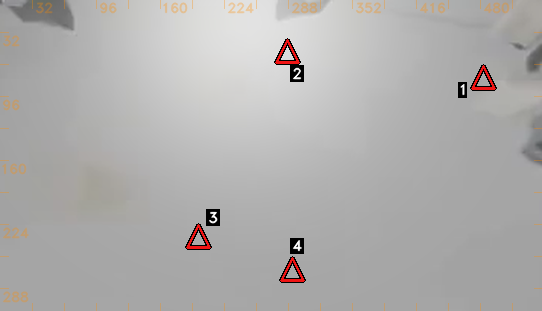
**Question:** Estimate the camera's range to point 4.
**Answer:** about 0.656 m

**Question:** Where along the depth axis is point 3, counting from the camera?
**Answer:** about 0.646 m

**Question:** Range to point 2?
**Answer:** about 0.685 m

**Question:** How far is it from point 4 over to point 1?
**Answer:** about 0.358 m

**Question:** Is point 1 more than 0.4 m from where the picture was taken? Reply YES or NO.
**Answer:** YES

